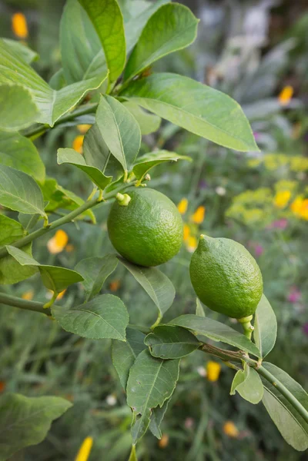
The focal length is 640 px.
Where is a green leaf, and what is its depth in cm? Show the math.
Location: (193, 108)
Opposite edges: (132, 82), (253, 137)
Size in the image = √((253 − 132)² + (137 − 82)²) = 133 px
Real size ≈ 9.2 cm
Depth = focal length × real size / size in the image = 640 × 9.2 / 133 = 44.3 cm
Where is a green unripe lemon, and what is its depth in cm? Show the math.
Location: (225, 276)
Opposite edges: (200, 236), (251, 314)
Size in the image = √((251 − 200)² + (314 − 236)²) = 93 px
Real size ≈ 6.3 cm
Depth = focal length × real size / size in the image = 640 × 6.3 / 93 = 43.4 cm
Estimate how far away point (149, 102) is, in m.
0.451
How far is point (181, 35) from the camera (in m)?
0.460
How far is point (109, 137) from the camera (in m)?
0.414
